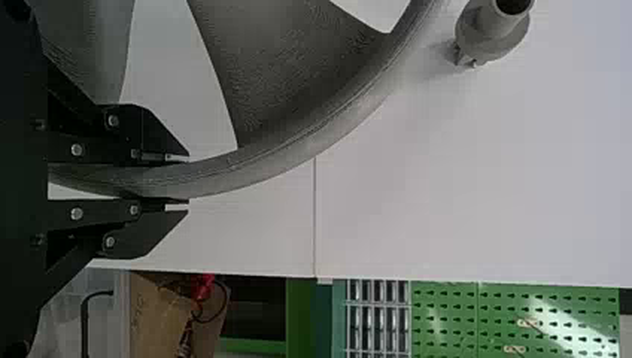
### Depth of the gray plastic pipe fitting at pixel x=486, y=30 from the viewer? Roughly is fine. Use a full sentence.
The depth of the gray plastic pipe fitting at pixel x=486, y=30 is 32 centimeters.

